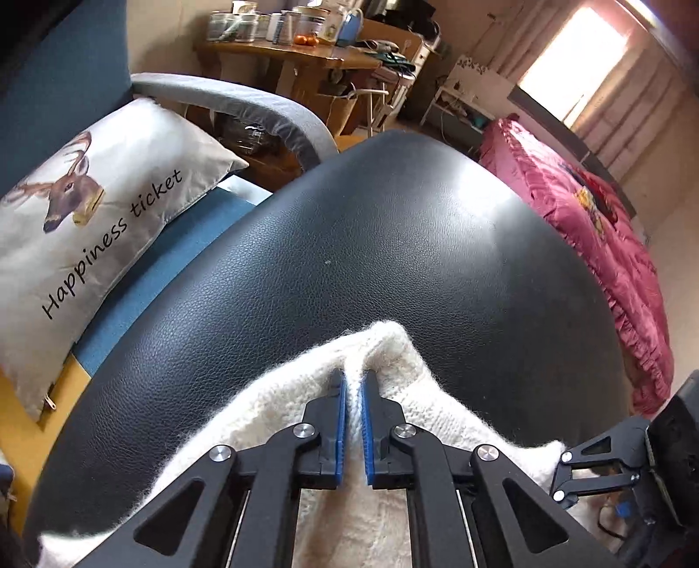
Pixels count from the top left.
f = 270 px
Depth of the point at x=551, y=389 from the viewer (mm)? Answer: 175 millimeters
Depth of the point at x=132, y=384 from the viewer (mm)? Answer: 94 millimeters
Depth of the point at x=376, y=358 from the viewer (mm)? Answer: 124 millimeters
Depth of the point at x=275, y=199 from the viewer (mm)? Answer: 186 millimeters
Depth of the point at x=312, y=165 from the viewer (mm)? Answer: 322 millimeters
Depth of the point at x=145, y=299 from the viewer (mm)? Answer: 280 millimeters
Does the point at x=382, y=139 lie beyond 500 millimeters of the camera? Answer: no
